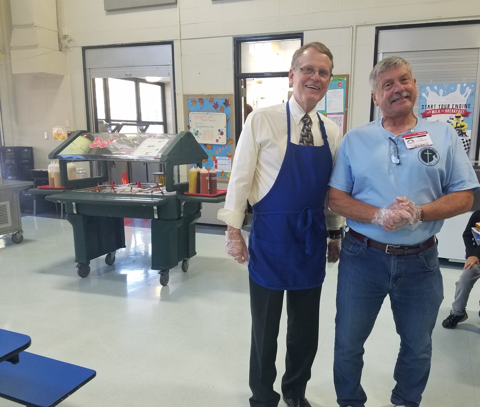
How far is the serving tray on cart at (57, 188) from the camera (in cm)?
398.8
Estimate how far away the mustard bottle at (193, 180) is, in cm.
360.4
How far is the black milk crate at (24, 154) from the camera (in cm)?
659.0
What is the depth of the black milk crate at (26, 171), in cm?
662.5
